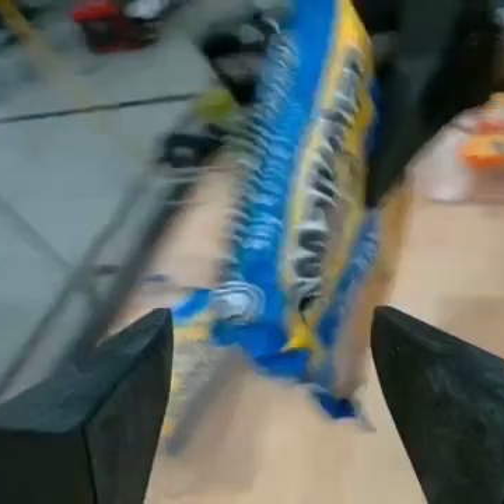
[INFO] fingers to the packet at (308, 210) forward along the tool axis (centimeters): 3.7
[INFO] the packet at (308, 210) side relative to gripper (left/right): right
